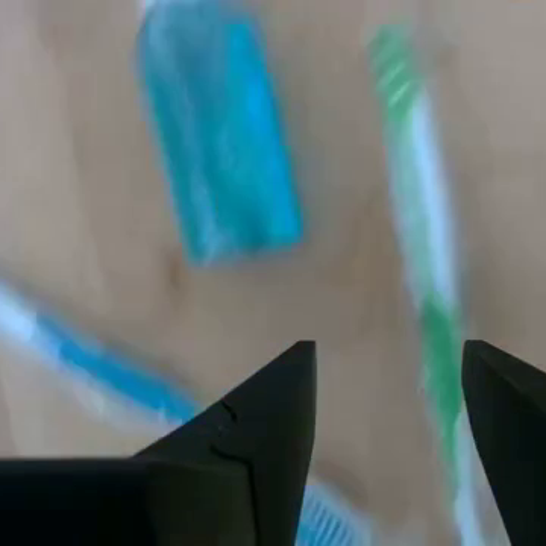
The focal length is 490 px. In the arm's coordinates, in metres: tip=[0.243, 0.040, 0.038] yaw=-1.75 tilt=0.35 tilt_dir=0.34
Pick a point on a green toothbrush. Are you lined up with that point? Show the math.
Green toothbrush: at (423, 273)
Spot straight below the gripper: (400, 327)
Gap right in the picture ≈ 0.007 m
Gap up in the picture ≈ 0.018 m
Picture right, in the arm's axes = (cos(yaw), sin(yaw)) = (cos(-1.75), sin(-1.75)) = (-0.178, -0.984)
Picture up, in the arm's axes = (-sin(yaw), cos(yaw)) = (0.984, -0.178)
Move = gap right × picture right + gap up × picture up = 0.007 × (-0.178, -0.984) + 0.018 × (0.984, -0.178) = (0.016, -0.010) m
New position = tip + move = (0.243, 0.040) + (0.016, -0.010) = (0.259, 0.030) m
Length of the move = √(0.016² + (-0.010)²) = 0.019 m
Lined up (within 0.02 m)? 0.019 < 0.02, so yes
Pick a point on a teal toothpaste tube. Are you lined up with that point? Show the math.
Teal toothpaste tube: at (220, 135)
Spot straight below the gripper: (400, 327)
Gap right in the picture ≈ -0.049 m
Gap up in the picture ≈ 0.056 m
Picture right, in the arm's axes = (cos(yaw), sin(yaw)) = (cos(-1.75), sin(-1.75)) = (-0.178, -0.984)
Picture up, in the arm's axes = (-sin(yaw), cos(yaw)) = (0.984, -0.178)
Move = gap right × picture right + gap up × picture up = -0.049 × (-0.178, -0.984) + 0.056 × (0.984, -0.178) = (0.064, 0.038) m
New position = tip + move = (0.243, 0.040) + (0.064, 0.038) = (0.307, 0.078) m
Length of the move = √(0.064² + 0.038²) = 0.074 m
Lined up (within 0.02 m)? 0.074 ≥ 0.02, so no
